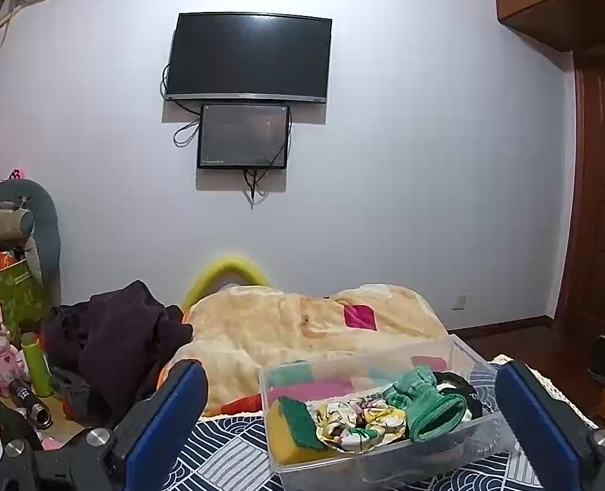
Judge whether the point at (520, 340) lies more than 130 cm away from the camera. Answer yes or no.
yes
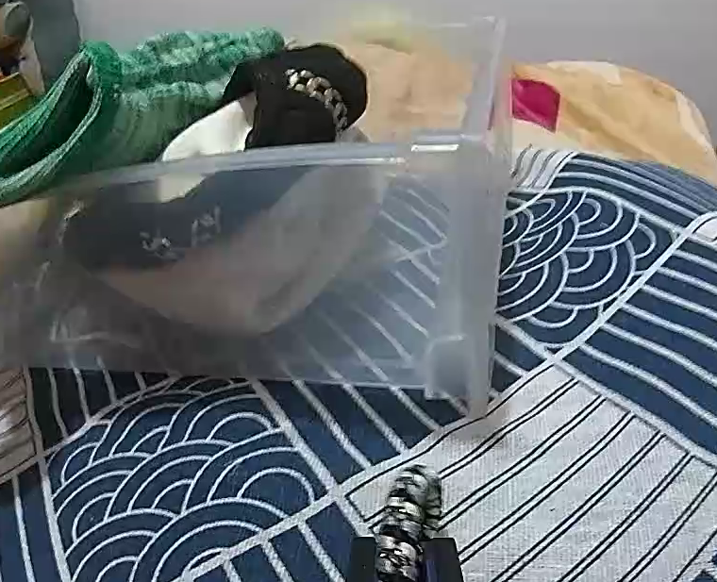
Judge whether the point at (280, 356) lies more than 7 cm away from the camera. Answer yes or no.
yes
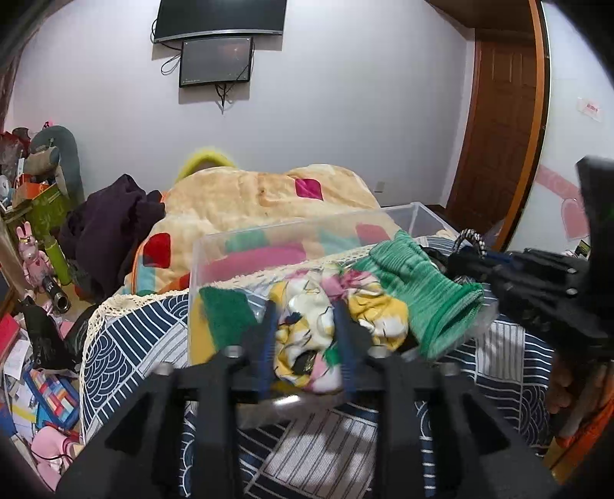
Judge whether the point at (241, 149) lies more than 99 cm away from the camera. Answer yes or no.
yes
